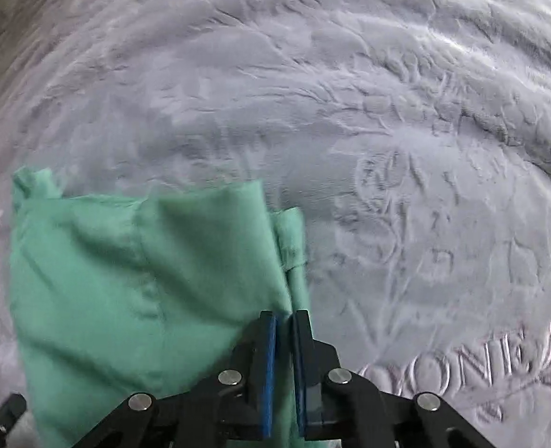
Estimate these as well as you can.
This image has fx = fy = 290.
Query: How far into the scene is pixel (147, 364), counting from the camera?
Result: about 5.1 inches
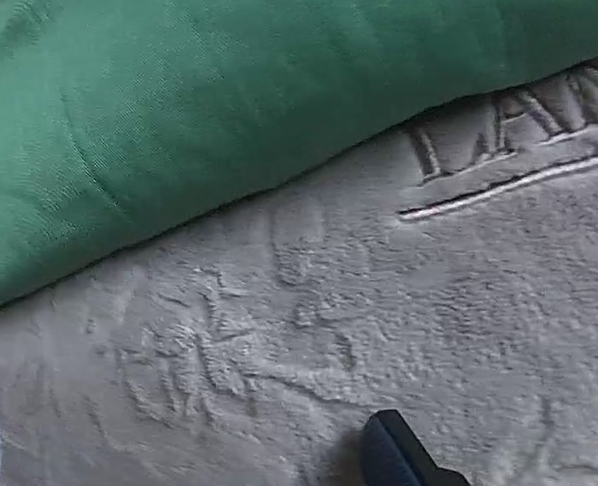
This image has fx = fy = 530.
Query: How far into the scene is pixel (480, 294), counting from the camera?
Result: about 4.8 inches
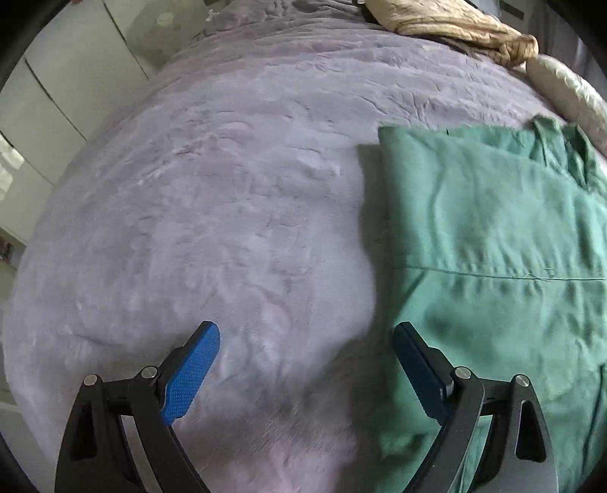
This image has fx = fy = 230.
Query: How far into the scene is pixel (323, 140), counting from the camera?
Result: about 7.2 inches
